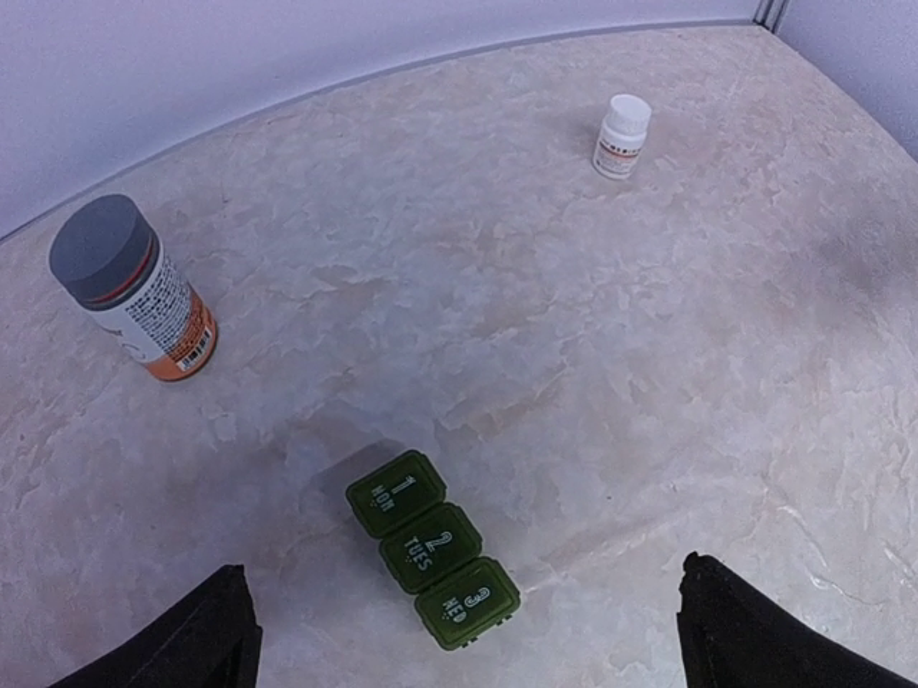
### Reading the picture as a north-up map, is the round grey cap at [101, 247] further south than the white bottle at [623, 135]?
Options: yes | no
yes

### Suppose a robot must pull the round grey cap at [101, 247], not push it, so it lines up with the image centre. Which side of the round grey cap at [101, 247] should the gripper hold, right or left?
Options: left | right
right

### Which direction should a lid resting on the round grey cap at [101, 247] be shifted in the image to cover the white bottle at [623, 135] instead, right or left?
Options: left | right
right

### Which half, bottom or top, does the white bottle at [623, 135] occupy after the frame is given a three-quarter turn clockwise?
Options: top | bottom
top

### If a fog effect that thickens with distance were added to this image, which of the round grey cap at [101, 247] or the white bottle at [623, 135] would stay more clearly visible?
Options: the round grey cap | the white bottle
the round grey cap

